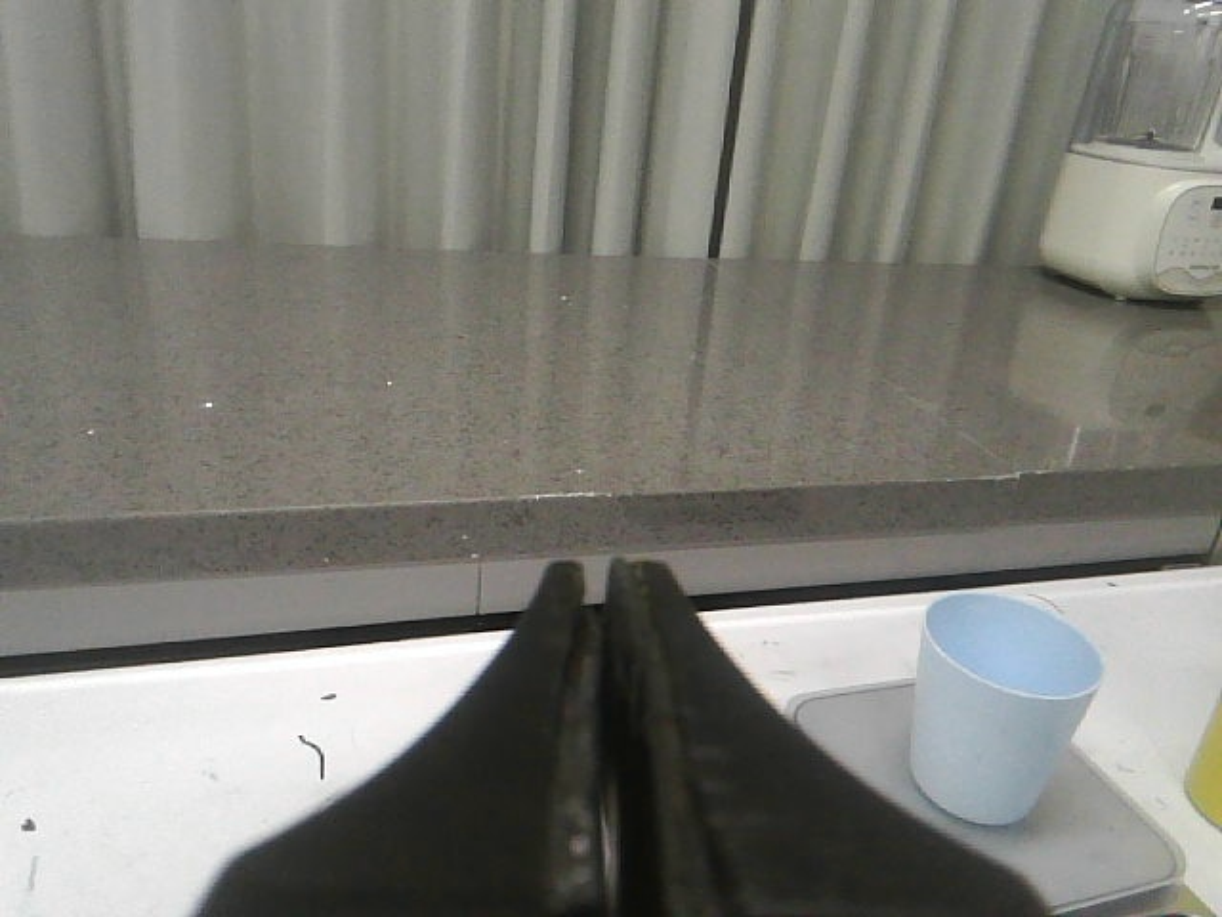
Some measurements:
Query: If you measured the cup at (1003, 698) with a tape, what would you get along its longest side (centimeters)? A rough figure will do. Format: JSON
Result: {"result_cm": 10}
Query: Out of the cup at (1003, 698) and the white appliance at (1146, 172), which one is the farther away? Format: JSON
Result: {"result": "white appliance"}
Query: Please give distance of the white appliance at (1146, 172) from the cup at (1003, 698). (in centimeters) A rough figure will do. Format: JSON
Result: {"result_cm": 95}
